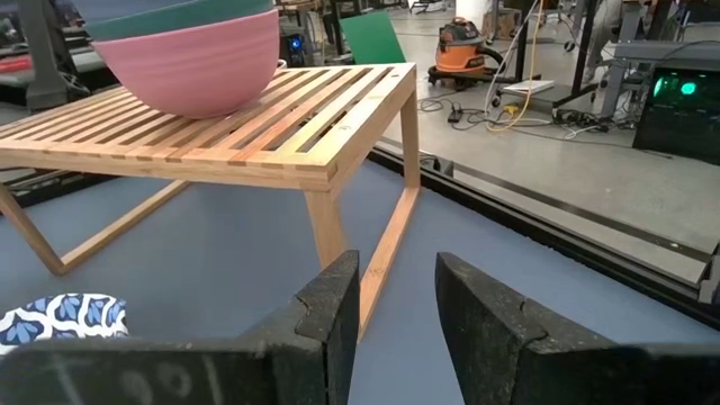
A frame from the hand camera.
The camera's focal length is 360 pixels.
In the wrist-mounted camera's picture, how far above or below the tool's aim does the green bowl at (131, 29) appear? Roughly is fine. 0.08 meters up
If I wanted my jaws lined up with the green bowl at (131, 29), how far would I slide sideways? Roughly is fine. 0.18 meters to the left
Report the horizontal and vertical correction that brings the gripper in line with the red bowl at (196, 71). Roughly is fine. 0.14 meters to the left, then 0.05 meters up
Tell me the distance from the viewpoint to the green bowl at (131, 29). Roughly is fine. 0.26 meters
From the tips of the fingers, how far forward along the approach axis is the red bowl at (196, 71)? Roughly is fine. 0.19 meters
